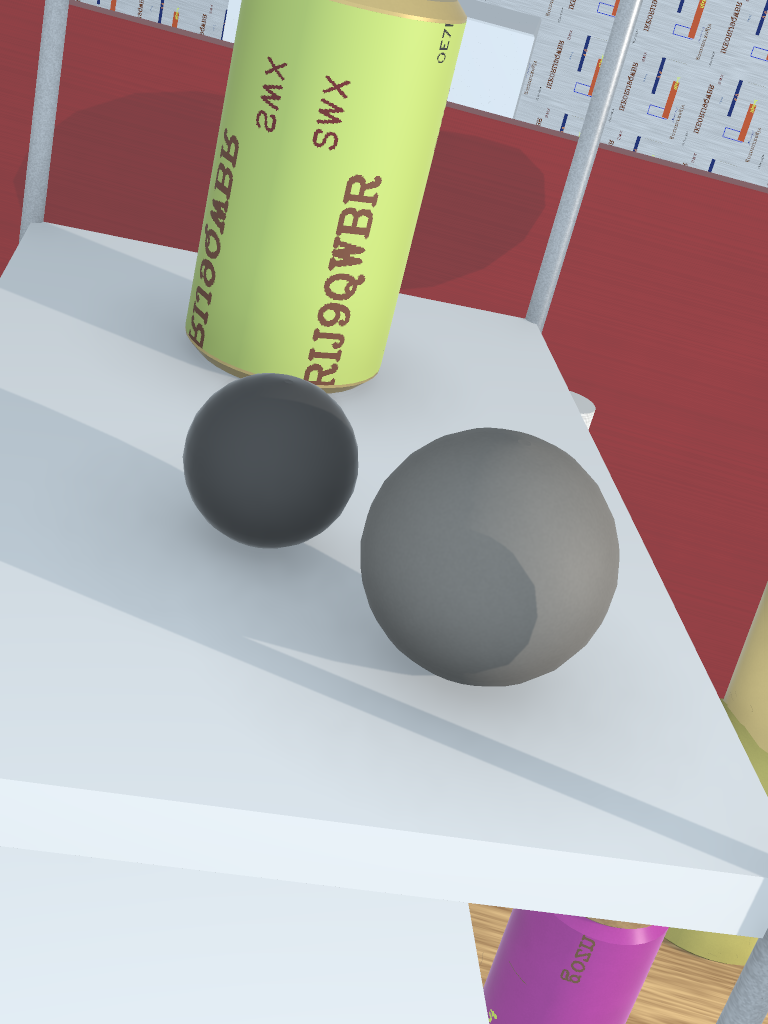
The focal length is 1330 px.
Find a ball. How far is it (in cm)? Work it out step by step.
Position in the image: (489, 557)
Edge pixels: (361, 557), (619, 557)
Apparent size = 619 - 361 = 258 px
Physical size ≈ 5.5 cm
Depth = focal length × physical size / apparent size = 1330 × 5.5 / 258 = 28.4 cm
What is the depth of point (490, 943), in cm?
75.4
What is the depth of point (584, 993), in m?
0.599
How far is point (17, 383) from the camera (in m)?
0.380
